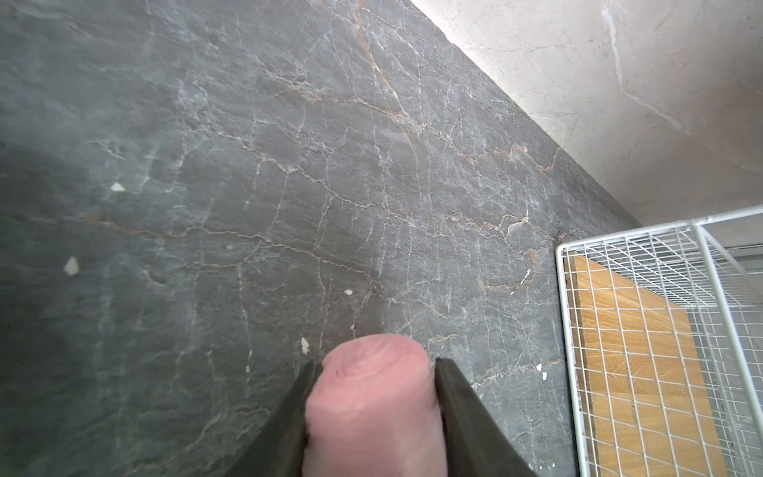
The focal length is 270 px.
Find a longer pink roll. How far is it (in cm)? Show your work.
Position in the image: (372, 410)
Edges: (306, 405), (438, 405)
Size in pixels = 438 − 306 = 132 px
Real size ≈ 3.9 cm
Distance from the camera = focal length × real size / size in pixels = 270 × 3.9 / 132 = 8.0 cm
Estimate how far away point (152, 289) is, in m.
0.083
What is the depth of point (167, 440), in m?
0.077
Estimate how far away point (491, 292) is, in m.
0.169
